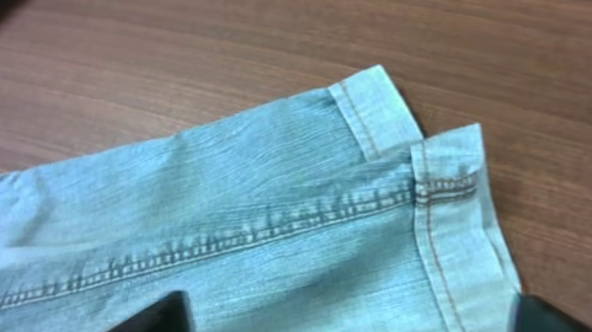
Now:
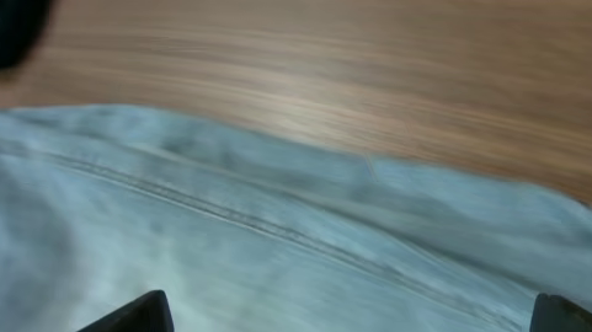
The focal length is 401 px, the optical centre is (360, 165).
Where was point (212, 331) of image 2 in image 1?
out of view
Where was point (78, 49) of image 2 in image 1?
out of view
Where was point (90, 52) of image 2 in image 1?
out of view
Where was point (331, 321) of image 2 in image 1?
out of view
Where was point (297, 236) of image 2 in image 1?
out of view
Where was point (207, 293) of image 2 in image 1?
out of view
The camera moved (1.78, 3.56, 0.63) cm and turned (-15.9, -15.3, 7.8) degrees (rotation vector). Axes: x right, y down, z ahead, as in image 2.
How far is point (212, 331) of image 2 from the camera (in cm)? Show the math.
In image 1: out of view, so can't triangulate
Depth ≈ 21.8 cm
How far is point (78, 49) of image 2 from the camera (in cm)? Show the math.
In image 1: out of view, so can't triangulate
Depth ≈ 32.8 cm
